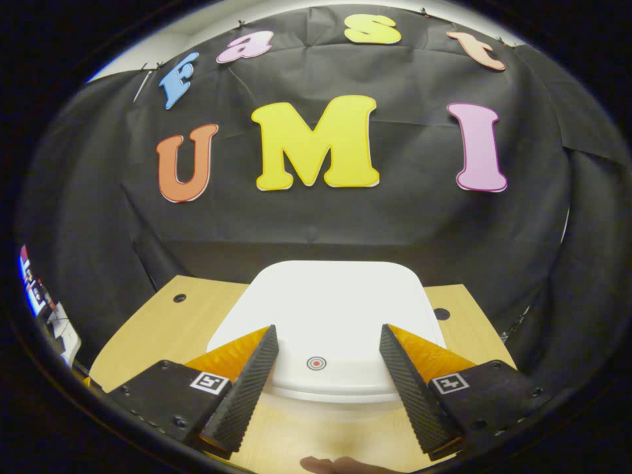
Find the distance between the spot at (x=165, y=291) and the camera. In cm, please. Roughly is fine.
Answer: 66 cm
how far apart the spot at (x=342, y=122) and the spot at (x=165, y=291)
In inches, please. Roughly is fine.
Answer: 36 in
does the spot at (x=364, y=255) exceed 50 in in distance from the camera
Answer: No
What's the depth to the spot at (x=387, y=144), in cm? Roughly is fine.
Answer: 48 cm
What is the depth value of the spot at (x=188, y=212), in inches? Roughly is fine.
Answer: 26 in
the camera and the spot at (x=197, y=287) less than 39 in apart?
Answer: Yes
